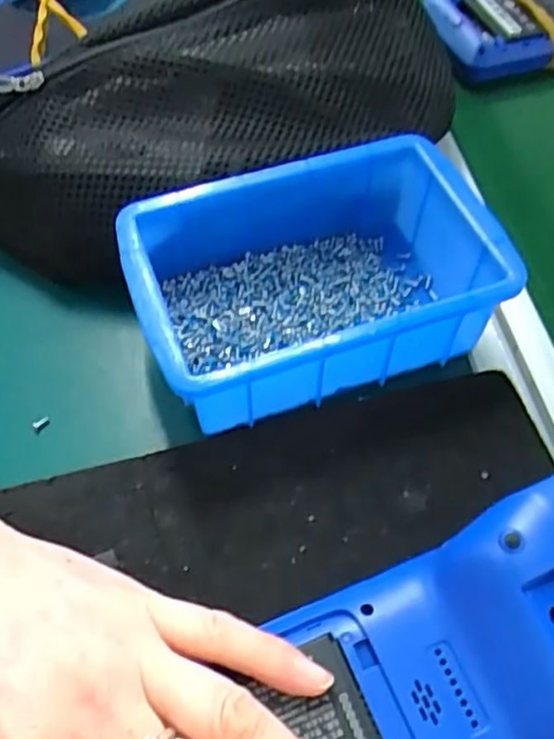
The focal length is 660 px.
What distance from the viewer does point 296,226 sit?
31.6cm

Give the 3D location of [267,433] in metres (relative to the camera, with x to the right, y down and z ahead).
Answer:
(-0.004, 0.026, 0.275)

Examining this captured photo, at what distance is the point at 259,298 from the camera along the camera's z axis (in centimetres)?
30.6

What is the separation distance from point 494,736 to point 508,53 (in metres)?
0.394

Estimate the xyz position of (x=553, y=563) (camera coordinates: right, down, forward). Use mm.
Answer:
(80, 56, 190)

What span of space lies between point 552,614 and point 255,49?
278mm

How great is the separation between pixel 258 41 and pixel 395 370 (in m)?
0.179

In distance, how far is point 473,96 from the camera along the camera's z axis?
43.3cm

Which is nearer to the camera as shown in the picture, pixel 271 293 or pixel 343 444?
pixel 343 444

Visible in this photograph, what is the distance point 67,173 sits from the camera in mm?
290

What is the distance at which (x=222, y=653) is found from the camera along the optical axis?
0.650 ft

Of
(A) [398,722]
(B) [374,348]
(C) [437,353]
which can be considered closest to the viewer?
(A) [398,722]

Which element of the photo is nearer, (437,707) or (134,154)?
(437,707)

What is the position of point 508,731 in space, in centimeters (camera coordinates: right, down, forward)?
(6.7, 10.4, 19.1)

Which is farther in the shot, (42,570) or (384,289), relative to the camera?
(384,289)

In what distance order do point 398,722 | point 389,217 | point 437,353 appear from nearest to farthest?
1. point 398,722
2. point 437,353
3. point 389,217

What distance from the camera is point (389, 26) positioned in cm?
34.6

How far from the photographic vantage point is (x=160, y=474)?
262 millimetres

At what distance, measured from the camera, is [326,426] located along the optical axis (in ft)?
0.888

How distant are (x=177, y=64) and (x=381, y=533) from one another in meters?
0.229

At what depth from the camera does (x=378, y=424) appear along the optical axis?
0.269m

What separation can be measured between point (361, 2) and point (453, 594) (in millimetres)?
304

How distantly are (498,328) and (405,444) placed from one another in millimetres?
100
